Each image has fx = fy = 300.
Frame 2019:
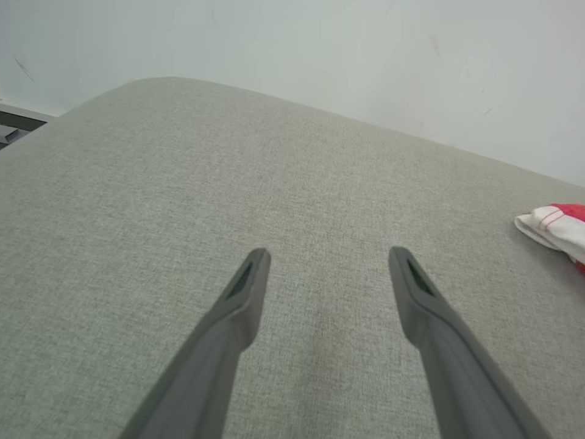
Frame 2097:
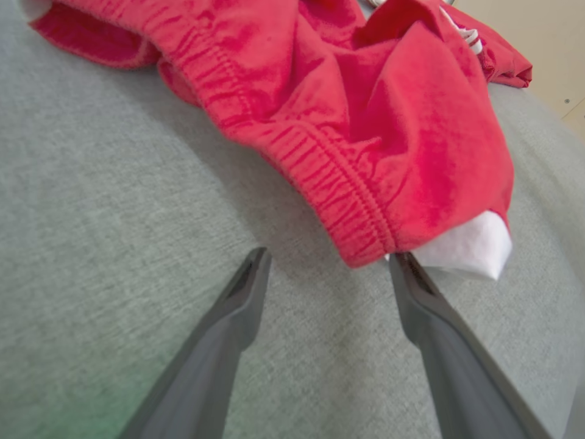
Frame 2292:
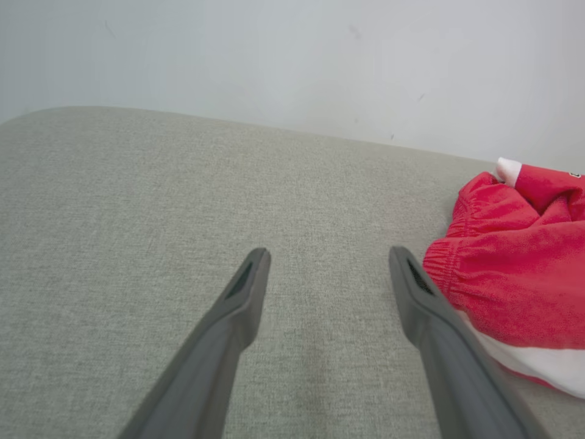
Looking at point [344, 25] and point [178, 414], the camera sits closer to point [178, 414].
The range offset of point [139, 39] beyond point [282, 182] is 25 centimeters.
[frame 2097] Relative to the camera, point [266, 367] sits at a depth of 10 centimeters.
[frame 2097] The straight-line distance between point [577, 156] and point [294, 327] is 39 centimeters.
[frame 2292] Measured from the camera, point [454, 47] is 51 centimeters away.
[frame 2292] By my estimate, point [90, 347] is 15 centimeters from the camera.
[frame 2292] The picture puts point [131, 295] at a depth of 17 centimeters.
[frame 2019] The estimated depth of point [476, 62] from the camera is 52 centimeters.
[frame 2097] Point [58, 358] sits 8 centimeters from the camera.
